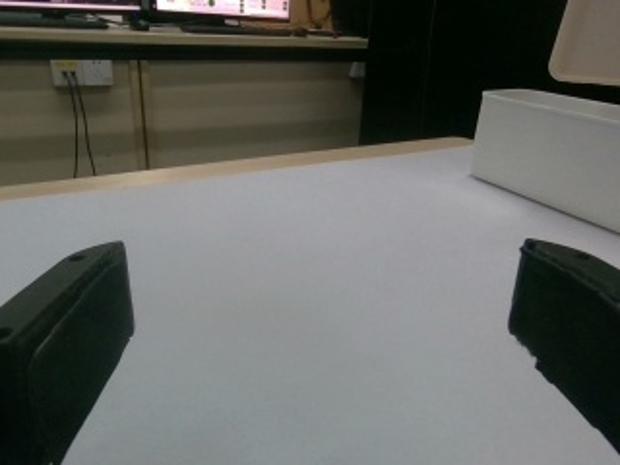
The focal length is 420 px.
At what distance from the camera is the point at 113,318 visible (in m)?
0.081

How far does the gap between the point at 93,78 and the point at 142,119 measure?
0.201 m

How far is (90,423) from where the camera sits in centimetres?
17.4

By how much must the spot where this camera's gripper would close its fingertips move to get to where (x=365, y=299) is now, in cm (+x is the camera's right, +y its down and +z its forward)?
(3.4, 3.6, 16.3)

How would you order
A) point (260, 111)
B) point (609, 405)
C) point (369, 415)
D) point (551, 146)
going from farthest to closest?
1. point (260, 111)
2. point (551, 146)
3. point (369, 415)
4. point (609, 405)

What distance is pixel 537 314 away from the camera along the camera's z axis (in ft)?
0.299

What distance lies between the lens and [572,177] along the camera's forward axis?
41.4 centimetres

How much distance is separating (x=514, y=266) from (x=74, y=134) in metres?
1.347

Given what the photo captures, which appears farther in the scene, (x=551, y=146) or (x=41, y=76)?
(x=41, y=76)

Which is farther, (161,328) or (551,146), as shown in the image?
(551,146)

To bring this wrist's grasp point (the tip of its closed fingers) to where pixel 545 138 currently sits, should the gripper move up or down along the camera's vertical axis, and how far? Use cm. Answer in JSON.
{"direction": "up", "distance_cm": 9.9}

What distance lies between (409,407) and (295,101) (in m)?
1.641

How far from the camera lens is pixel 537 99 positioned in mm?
508

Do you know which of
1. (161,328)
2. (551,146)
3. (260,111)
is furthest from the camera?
(260,111)

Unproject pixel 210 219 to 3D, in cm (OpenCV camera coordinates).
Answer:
(-8.4, -1.1, 34.9)

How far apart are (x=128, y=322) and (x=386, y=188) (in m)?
0.390

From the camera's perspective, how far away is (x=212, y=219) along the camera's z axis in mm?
349

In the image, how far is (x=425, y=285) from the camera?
29.8 centimetres

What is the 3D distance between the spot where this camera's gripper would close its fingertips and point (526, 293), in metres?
0.050

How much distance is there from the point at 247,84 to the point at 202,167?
1.159 metres

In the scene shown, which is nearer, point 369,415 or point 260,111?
point 369,415

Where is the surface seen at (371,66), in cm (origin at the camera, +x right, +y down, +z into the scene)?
(19.8, -54.7, 140.4)

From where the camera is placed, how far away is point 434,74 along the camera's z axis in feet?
4.815

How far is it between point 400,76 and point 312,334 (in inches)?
54.40

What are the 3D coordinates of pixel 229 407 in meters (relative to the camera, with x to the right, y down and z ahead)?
(-0.037, 0.081, 0.191)

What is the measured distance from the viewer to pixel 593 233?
0.399m

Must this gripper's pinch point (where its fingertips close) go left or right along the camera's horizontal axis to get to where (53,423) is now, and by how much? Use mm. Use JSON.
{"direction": "left", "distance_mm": 39}
